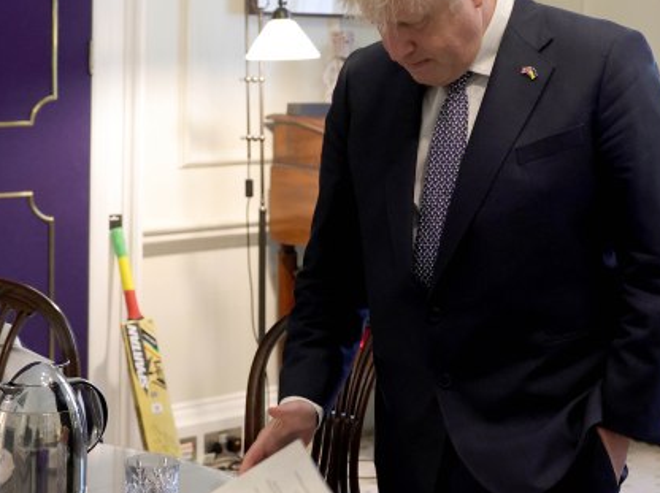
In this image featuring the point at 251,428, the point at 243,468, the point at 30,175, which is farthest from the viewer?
the point at 30,175

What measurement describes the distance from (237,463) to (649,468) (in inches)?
50.3

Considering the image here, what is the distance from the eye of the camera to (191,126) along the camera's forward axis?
4609 mm

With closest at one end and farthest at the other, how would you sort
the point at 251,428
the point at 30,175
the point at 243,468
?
the point at 243,468 < the point at 251,428 < the point at 30,175

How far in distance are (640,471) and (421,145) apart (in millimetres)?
2877

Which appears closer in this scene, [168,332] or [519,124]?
[519,124]

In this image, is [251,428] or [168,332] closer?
[251,428]

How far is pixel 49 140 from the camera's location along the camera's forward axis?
4221 millimetres

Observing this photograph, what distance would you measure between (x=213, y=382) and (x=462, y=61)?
2.87m

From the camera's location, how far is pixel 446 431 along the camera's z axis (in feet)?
6.66

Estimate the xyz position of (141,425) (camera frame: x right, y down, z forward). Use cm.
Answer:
(-52, 50, 430)

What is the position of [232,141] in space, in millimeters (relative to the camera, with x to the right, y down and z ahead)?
(-300, -323, 4723)

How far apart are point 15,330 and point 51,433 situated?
0.78 meters

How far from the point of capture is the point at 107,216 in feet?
14.3

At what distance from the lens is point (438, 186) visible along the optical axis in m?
2.05

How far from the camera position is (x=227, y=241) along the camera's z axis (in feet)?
15.6

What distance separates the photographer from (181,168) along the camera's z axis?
460 cm

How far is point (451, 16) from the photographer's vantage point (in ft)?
6.44

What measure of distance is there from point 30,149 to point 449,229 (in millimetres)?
2390

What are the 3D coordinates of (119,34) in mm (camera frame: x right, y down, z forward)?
(-596, -604, 4351)

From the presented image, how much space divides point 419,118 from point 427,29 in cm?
17

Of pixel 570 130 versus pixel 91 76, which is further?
pixel 91 76

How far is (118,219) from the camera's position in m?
4.37
